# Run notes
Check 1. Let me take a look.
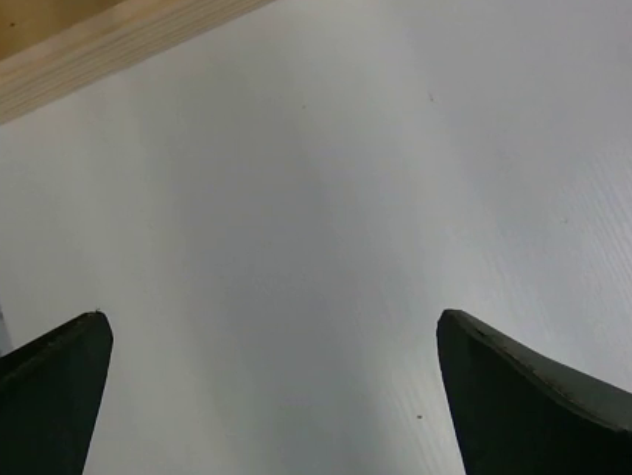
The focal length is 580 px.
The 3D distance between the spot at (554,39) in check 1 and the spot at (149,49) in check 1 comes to 27.6cm.
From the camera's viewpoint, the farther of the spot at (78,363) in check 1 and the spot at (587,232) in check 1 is the spot at (587,232) in check 1.
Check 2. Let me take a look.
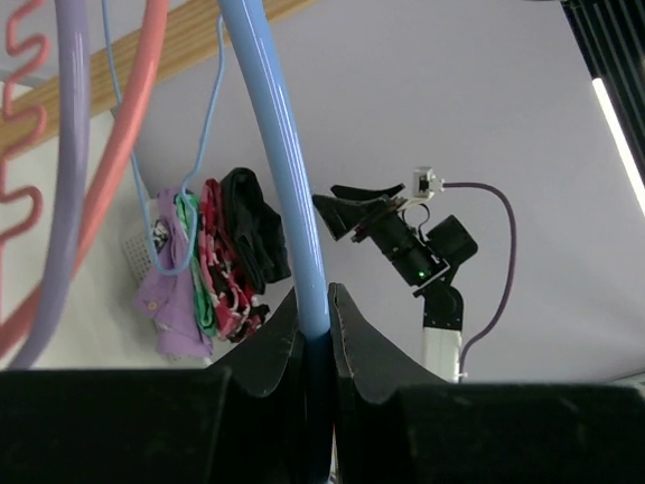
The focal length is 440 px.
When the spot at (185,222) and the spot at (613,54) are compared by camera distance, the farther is the spot at (613,54).
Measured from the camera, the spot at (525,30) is 82.7cm away.
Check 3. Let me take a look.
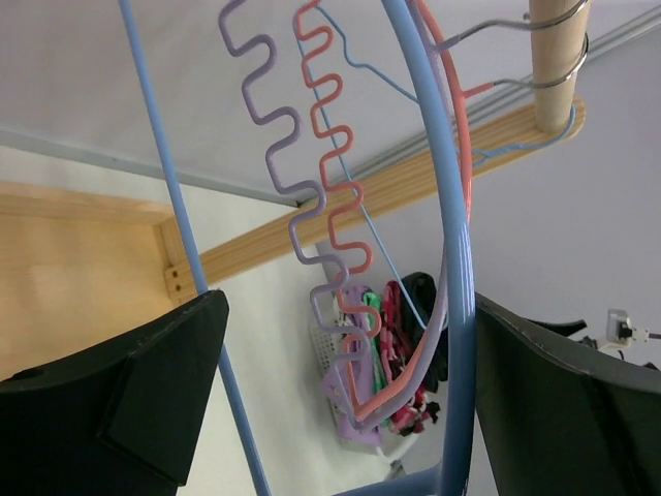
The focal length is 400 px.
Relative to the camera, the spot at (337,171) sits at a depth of 104.5cm.
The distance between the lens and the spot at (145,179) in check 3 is 67.6cm.
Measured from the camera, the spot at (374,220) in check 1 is 39.3cm away.
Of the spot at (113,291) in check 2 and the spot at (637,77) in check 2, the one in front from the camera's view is the spot at (113,291) in check 2.
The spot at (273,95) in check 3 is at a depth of 64.5cm.
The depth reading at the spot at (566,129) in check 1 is 38.6cm.
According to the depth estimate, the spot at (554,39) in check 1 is 39.1cm from the camera.
